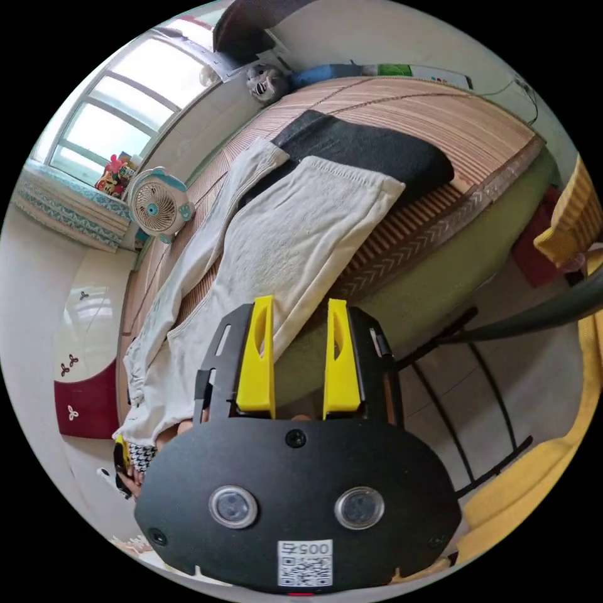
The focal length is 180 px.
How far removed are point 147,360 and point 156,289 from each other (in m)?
0.375

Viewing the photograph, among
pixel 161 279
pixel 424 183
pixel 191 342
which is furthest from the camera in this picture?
pixel 161 279

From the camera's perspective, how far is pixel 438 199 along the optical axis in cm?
18.6

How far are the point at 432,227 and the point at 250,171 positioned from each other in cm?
35.4

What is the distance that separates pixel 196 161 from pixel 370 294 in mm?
2049

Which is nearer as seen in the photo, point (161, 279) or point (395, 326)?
point (395, 326)

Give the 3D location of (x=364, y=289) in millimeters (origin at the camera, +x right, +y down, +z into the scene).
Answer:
(80, -20, 219)

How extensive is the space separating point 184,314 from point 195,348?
13.5 cm

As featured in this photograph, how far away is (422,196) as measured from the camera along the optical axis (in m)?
0.198

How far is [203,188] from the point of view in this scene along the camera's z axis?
0.773 meters

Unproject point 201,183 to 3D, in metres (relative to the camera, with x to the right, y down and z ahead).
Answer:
(-0.631, -0.761, 0.846)

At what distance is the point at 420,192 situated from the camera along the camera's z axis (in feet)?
0.617

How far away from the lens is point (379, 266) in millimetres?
215

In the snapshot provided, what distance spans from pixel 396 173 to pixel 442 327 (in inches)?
25.87

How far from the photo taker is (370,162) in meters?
0.196

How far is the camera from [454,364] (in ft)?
1.729

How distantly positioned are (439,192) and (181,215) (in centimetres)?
91.6

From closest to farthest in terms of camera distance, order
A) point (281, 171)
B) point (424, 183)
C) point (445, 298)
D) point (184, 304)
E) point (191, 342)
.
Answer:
point (424, 183) < point (445, 298) < point (281, 171) < point (191, 342) < point (184, 304)

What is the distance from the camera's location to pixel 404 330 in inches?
9.19

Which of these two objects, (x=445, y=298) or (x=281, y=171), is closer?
(x=445, y=298)

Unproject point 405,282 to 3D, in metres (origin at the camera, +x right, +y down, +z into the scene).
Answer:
(0.135, -0.029, 0.207)

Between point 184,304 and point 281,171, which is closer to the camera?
point 281,171

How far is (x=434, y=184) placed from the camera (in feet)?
0.569
